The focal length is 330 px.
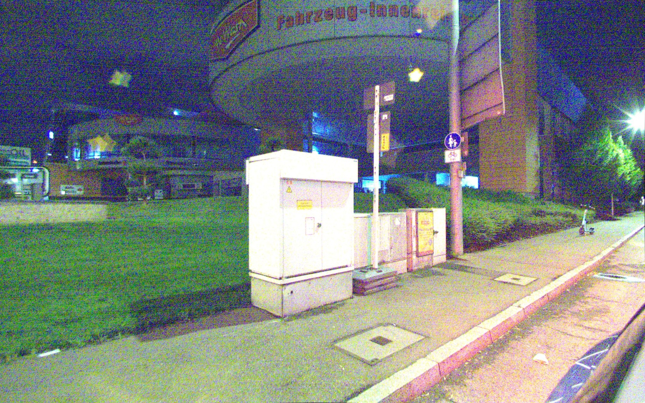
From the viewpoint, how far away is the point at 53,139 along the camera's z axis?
5299cm

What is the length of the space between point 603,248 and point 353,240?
30.3 feet

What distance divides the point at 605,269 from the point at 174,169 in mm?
60488

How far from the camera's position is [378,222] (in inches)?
226

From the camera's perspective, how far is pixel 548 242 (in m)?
10.7

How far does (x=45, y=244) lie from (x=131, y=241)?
117 centimetres

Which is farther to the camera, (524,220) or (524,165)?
(524,165)

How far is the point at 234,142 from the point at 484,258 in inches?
1930

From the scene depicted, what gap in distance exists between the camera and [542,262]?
7.30 metres

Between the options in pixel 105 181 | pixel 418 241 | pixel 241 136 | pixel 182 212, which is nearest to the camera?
pixel 418 241

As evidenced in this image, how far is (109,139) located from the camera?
5347 centimetres

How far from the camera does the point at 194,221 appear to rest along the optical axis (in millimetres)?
8338

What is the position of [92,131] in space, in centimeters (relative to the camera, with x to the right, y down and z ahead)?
(-3306, -938, 4878)

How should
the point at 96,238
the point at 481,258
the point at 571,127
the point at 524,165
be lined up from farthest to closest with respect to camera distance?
the point at 571,127, the point at 524,165, the point at 481,258, the point at 96,238

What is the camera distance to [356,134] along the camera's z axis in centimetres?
5083

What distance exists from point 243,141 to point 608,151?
147ft

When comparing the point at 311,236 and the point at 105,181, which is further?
the point at 105,181

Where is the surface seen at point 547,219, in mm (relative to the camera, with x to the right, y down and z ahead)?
(11398, 1023, 16602)

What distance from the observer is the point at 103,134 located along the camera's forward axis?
52.7 meters

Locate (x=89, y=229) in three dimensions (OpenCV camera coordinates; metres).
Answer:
(-4.12, 0.55, 6.01)

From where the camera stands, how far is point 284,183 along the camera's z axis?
393 cm

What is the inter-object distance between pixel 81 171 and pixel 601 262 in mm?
65516

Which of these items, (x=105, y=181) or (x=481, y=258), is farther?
(x=105, y=181)
